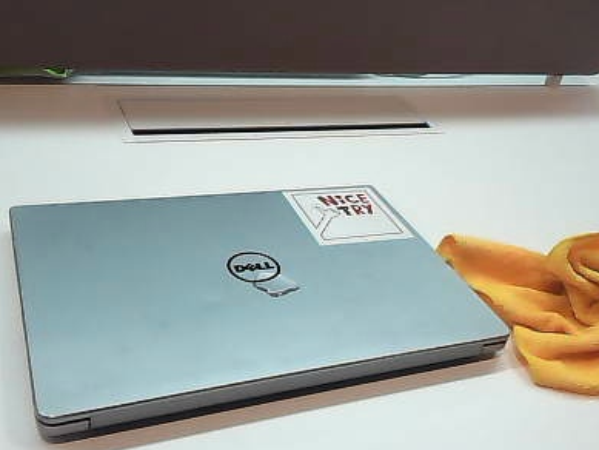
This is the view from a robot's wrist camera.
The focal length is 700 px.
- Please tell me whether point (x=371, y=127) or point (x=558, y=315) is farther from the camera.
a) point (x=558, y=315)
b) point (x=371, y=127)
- b
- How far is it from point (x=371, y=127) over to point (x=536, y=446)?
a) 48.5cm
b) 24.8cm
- a
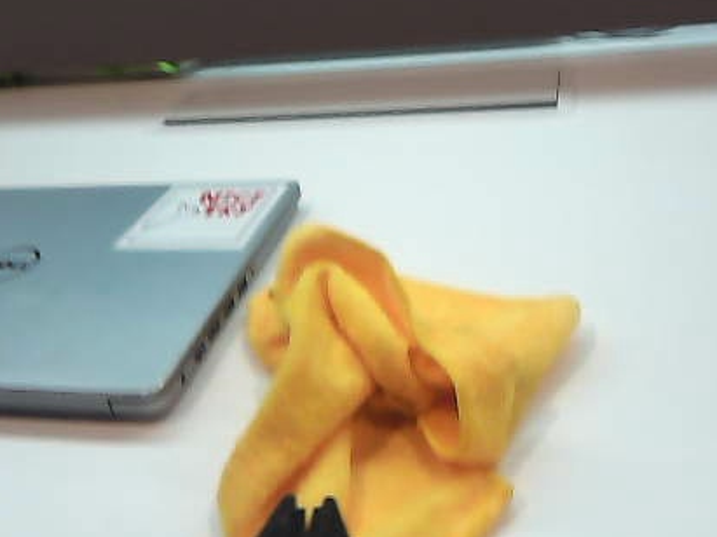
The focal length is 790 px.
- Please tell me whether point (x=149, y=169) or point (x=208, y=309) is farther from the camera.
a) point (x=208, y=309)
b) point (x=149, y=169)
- b
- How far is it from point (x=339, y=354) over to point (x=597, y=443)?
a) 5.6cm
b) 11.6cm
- b
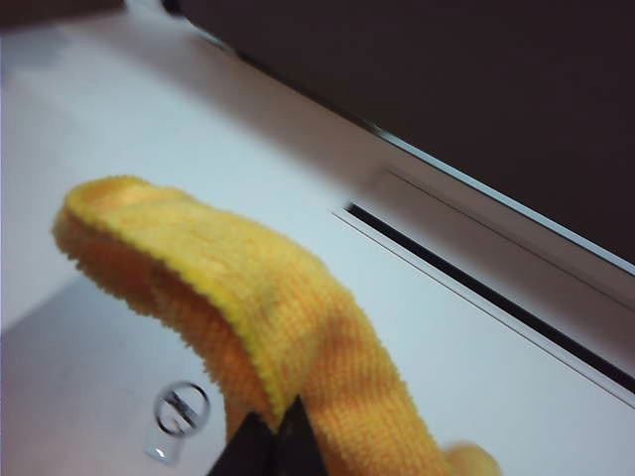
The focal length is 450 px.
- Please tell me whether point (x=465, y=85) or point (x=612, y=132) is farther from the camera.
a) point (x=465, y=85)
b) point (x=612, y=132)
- a
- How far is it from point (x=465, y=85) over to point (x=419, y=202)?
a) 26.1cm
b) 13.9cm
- b
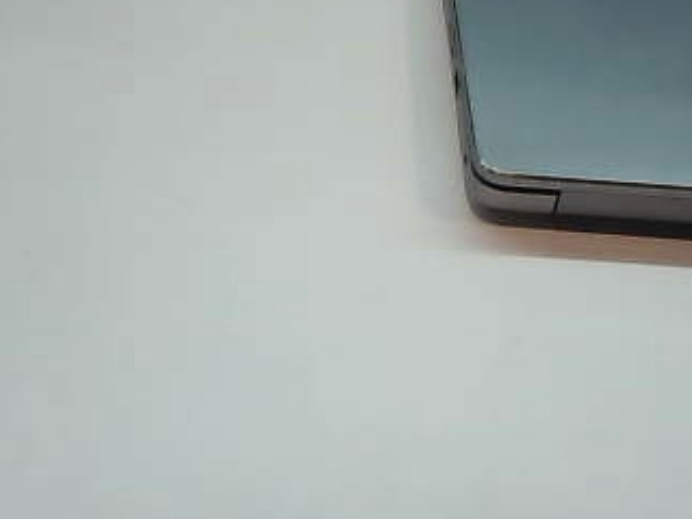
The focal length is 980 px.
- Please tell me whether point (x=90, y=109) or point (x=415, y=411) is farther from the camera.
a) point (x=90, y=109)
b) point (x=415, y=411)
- a
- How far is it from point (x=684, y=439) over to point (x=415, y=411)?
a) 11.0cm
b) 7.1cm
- b
